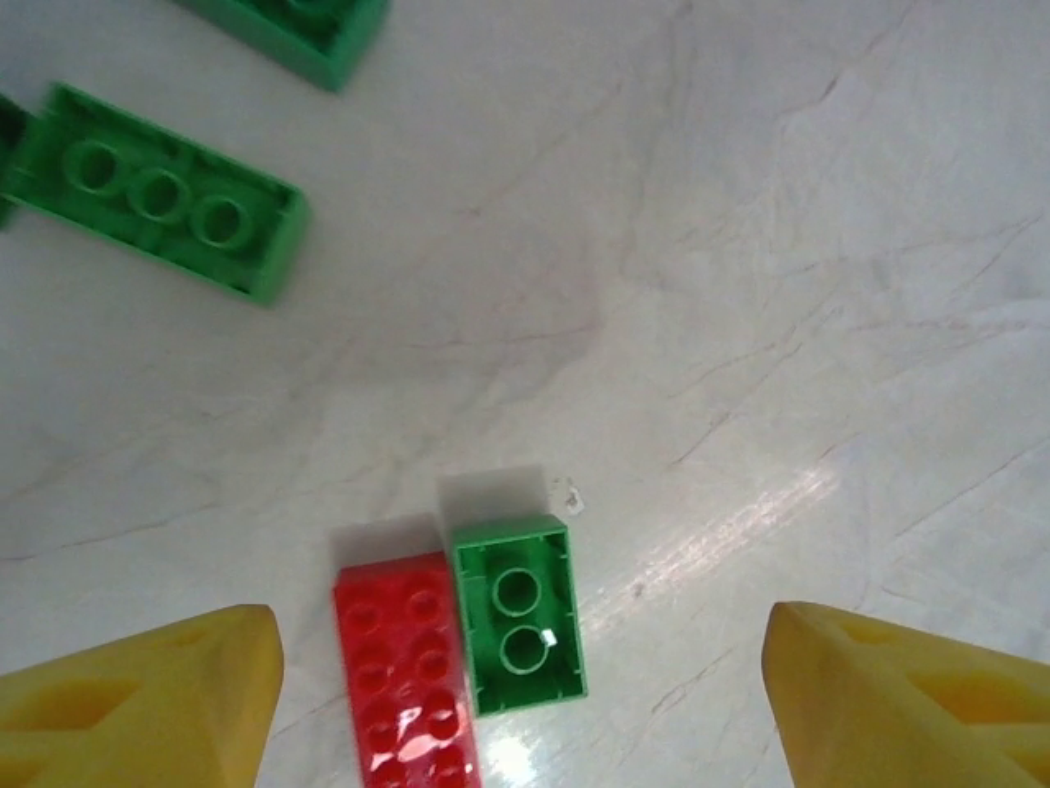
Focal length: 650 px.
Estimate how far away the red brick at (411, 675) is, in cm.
17.2
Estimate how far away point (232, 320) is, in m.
0.18
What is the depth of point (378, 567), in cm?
18.4
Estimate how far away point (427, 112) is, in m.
0.19
